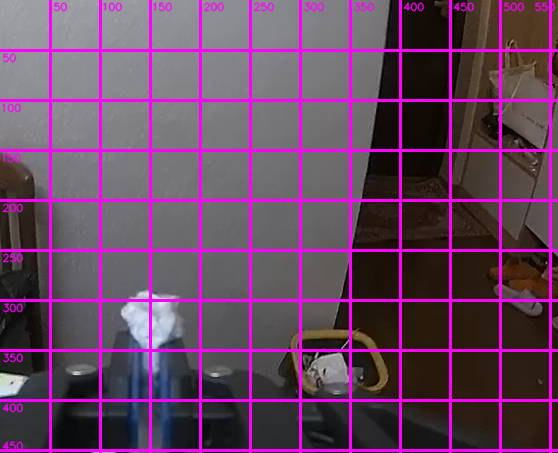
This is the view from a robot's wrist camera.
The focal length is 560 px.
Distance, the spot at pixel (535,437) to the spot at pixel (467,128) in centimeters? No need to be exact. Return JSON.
{"answer_cm": 182}

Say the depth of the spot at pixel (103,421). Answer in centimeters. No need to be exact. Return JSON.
{"answer_cm": 9}

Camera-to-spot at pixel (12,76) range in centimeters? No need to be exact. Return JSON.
{"answer_cm": 103}

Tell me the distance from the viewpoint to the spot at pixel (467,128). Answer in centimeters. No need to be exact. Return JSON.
{"answer_cm": 294}

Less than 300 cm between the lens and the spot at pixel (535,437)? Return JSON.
{"answer": true}

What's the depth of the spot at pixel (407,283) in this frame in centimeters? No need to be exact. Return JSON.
{"answer_cm": 227}

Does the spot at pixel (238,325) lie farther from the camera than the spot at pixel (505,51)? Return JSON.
{"answer": false}

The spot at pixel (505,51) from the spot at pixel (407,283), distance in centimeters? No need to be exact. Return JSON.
{"answer_cm": 140}

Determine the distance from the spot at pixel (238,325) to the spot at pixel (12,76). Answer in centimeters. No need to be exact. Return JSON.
{"answer_cm": 82}

